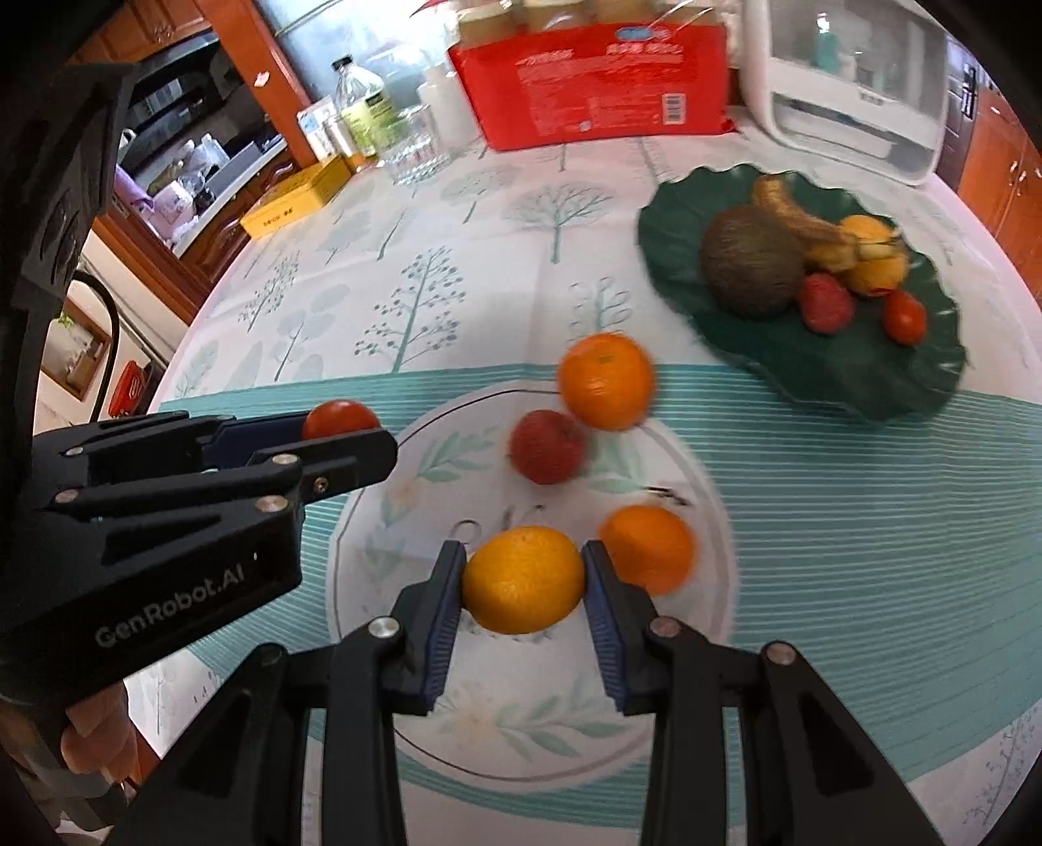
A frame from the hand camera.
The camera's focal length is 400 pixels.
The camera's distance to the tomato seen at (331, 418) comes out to 0.129m.
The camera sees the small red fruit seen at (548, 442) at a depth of 0.166m.
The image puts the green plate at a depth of 0.159m.
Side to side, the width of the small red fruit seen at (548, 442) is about 0.034m.
